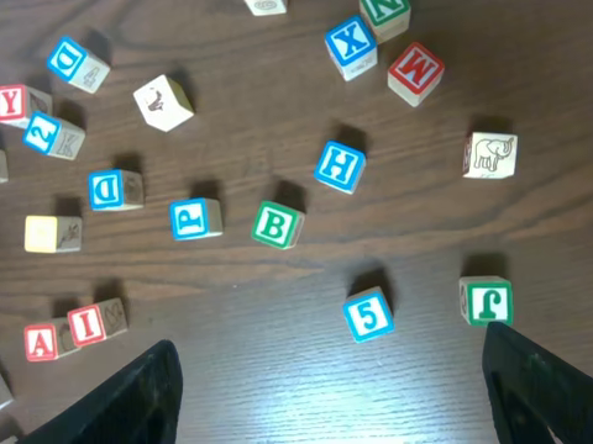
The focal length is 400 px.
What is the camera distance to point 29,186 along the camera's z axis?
38.8cm

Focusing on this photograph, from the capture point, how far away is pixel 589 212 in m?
0.287

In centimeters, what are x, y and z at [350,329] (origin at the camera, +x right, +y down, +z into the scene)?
(4.0, 7.9, 29.3)

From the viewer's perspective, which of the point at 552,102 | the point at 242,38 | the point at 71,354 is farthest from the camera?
the point at 71,354

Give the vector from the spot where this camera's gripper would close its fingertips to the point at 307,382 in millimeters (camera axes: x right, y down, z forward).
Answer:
(4, 98, 235)

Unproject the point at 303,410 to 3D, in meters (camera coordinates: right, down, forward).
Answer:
(0.006, 0.155, 0.330)

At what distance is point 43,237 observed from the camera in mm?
348

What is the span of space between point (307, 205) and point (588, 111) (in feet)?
0.748

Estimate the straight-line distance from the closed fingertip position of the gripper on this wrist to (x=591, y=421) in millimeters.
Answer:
54

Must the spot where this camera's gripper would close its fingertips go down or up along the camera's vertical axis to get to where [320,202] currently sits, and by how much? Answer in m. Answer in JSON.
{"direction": "up", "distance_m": 0.050}

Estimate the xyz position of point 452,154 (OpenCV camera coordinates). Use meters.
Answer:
(0.123, -0.053, 0.309)

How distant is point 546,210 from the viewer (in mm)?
294

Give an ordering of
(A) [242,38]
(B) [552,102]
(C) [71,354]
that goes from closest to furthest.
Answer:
(B) [552,102]
(A) [242,38]
(C) [71,354]

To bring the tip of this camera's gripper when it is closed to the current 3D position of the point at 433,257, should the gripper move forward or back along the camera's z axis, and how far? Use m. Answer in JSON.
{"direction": "forward", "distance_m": 0.216}

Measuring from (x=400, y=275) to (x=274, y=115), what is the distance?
0.169 meters

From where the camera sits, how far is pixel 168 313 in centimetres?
35.6

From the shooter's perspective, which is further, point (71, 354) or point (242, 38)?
point (71, 354)

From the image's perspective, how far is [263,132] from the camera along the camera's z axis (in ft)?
1.119

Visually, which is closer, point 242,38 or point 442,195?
point 442,195

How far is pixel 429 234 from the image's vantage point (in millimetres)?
311

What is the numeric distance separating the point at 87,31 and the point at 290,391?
371mm

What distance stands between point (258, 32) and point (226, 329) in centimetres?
25.6

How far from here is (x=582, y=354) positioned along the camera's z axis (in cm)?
28.6

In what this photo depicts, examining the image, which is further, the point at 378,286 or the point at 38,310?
the point at 38,310

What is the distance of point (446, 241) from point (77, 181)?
1.081ft

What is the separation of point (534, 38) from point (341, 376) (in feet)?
1.009

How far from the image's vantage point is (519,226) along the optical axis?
0.976 ft
